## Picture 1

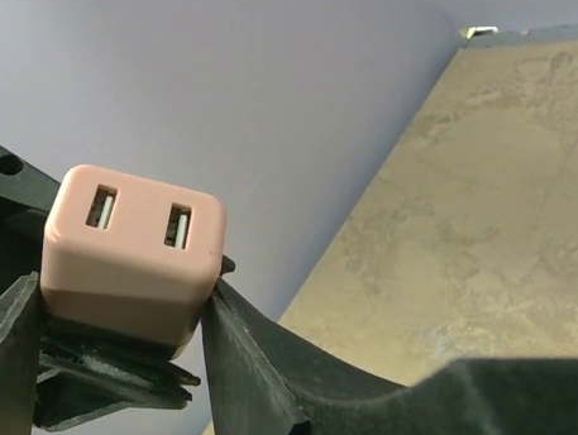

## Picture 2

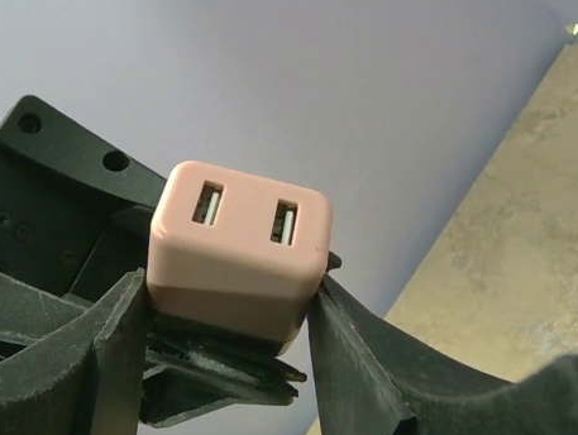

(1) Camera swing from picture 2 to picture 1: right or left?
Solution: Right
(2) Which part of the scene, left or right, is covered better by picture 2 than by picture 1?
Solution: Left
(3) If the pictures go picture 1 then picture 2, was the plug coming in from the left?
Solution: Yes
